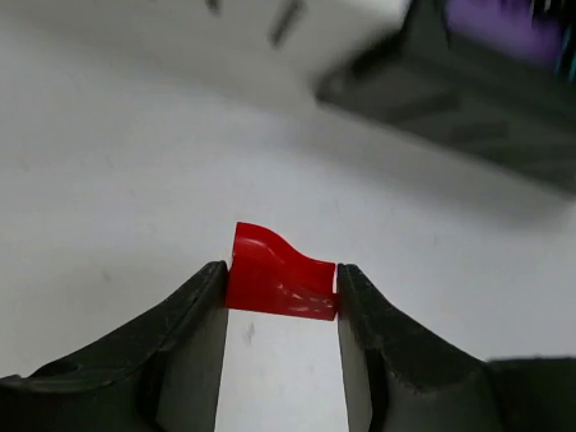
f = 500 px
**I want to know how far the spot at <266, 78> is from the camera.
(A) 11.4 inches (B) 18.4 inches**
A

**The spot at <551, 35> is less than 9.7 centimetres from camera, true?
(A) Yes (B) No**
B

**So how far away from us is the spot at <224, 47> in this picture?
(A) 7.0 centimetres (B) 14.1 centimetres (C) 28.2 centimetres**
C

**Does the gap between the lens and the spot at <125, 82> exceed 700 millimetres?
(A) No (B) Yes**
A

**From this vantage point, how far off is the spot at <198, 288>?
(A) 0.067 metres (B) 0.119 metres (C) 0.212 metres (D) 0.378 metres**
B

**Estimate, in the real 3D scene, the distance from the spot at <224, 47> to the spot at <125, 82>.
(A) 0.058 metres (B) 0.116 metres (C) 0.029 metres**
A

